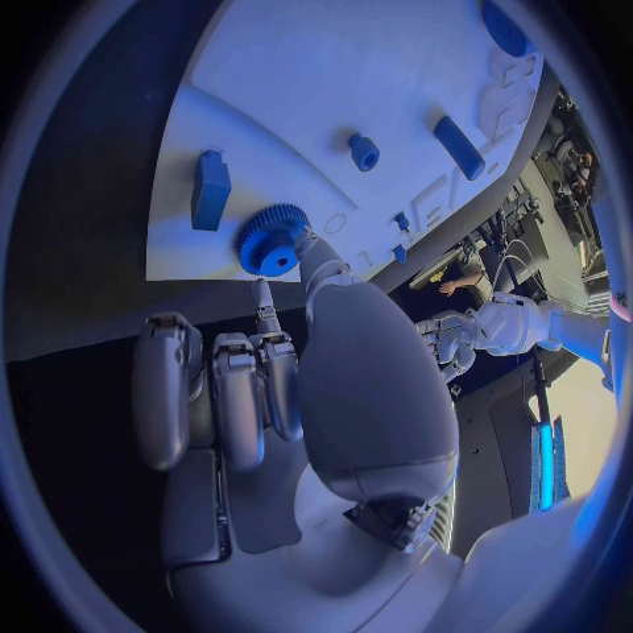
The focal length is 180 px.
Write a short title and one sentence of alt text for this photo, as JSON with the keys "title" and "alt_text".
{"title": "Robot hand at a parts board", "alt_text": "A fisheye view of a grey robotic hand reaching towards a blue gear on a pale board with other blue parts."}
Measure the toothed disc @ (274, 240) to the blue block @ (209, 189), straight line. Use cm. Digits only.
6.5
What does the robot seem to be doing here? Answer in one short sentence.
It seems to be grasping or placing a blue gear at the edge of a board.
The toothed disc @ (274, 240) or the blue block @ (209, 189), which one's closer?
blue block
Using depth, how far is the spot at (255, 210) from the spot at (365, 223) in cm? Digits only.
12.5
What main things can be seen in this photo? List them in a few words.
robot hands, pale board, blue gear, other blue parts, person's hand
